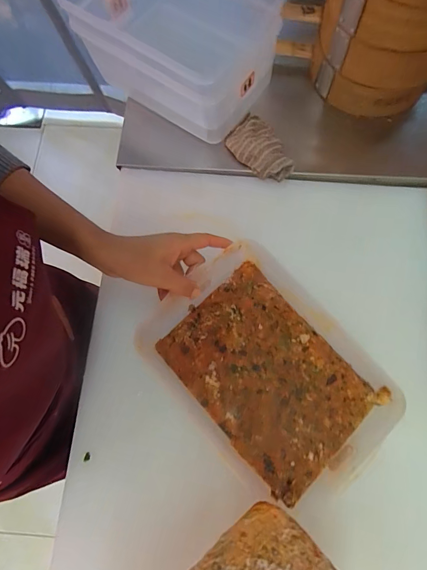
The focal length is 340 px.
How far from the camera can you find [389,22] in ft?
1.29

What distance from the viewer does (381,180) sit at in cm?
52.9

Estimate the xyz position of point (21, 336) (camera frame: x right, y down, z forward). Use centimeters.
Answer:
(-13.8, 3.8, 26.2)

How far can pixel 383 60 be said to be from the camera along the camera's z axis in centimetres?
44.3

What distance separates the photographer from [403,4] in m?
0.37

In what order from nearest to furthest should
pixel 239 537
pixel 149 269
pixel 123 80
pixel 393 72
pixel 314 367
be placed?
pixel 239 537 → pixel 149 269 → pixel 314 367 → pixel 393 72 → pixel 123 80

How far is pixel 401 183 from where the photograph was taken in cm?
52.6

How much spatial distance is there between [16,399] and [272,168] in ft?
1.39

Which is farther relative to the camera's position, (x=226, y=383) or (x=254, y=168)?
(x=254, y=168)

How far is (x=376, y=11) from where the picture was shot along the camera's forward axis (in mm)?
391

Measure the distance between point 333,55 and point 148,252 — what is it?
40.0 cm

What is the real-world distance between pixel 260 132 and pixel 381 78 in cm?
18.7

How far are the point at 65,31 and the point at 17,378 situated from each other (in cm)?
129.9

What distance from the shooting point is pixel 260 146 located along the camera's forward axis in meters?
0.50

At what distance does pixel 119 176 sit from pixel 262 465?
141.6cm

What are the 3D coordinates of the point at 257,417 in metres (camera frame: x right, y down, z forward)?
(0.052, 0.152, 0.387)

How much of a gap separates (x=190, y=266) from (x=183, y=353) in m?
0.11

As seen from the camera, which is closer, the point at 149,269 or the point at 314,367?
the point at 149,269

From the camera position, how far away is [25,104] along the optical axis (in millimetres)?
1552

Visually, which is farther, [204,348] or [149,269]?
[204,348]

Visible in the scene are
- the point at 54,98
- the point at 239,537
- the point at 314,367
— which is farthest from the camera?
the point at 54,98

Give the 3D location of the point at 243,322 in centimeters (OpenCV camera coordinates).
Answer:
(3.9, 4.7, 42.5)

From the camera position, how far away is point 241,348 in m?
0.41
